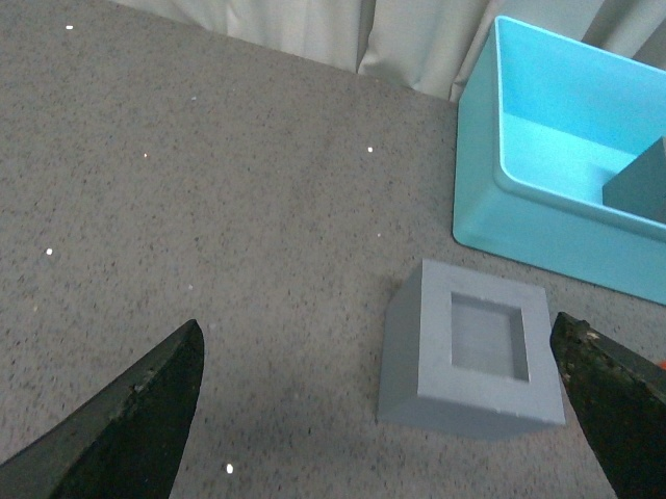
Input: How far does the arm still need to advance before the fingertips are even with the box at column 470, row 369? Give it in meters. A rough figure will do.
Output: 0.11 m
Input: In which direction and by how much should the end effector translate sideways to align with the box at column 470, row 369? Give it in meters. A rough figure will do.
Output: right: 0.08 m
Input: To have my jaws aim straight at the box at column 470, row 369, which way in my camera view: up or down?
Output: down
